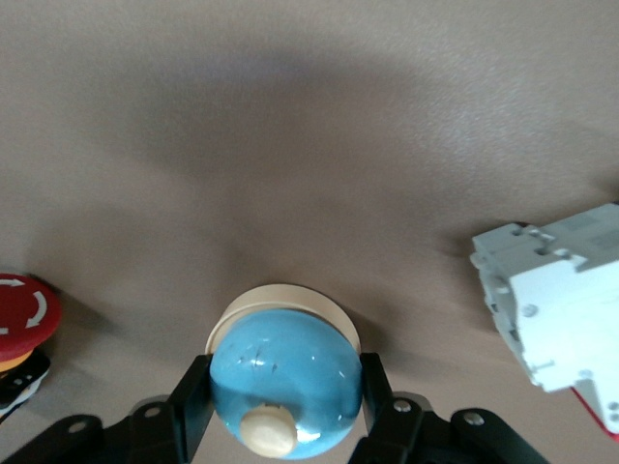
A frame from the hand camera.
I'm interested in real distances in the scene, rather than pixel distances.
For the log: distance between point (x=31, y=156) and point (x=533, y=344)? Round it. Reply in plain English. The distance separating point (x=31, y=156) and point (x=533, y=344) is roughly 18 centimetres.
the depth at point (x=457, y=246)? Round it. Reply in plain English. Looking through the camera, point (x=457, y=246) is about 14 centimetres away.
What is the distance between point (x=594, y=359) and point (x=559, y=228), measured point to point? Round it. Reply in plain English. The estimated distance from point (x=559, y=228) to point (x=594, y=359) is 4 centimetres.
